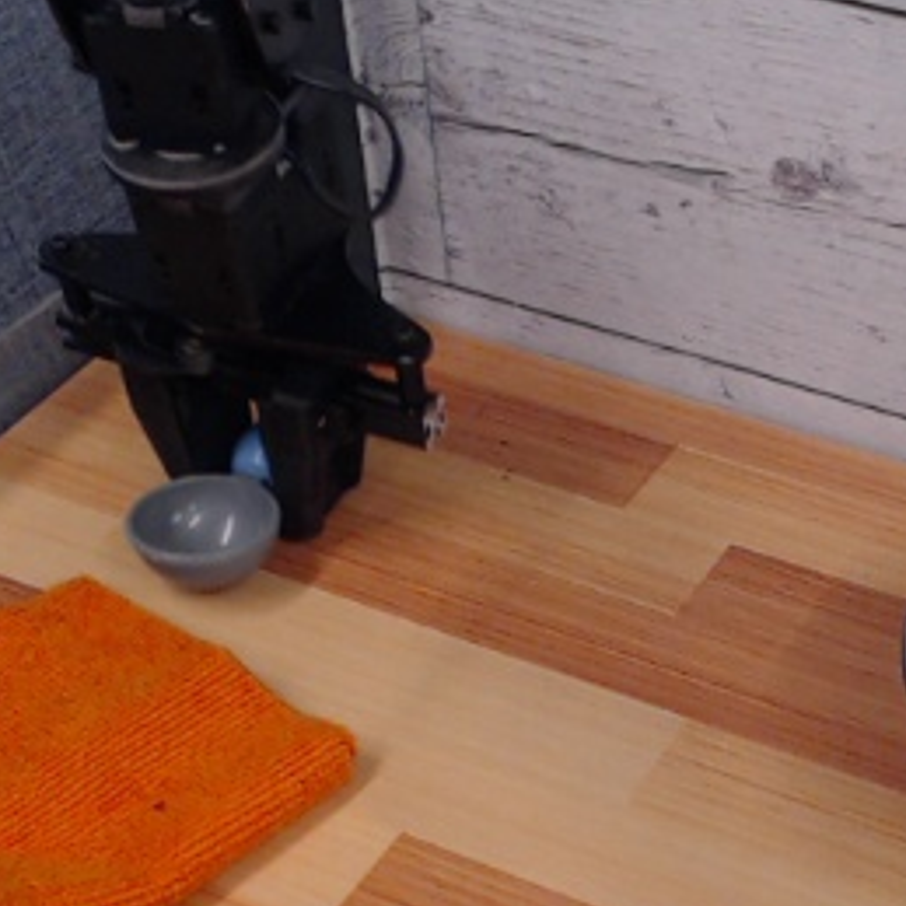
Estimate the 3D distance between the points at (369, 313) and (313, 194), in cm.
3.0
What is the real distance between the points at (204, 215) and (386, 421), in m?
0.064
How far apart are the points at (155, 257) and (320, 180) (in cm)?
4.3
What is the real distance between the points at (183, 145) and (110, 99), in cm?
1.7
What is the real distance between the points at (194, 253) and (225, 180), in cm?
2.8
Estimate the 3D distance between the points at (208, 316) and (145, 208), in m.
0.029
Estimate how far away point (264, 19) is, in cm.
44.0
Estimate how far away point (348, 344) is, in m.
0.494
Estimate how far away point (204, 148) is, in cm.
45.8
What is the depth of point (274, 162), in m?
0.466
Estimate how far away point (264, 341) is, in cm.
49.4
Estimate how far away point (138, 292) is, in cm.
50.3
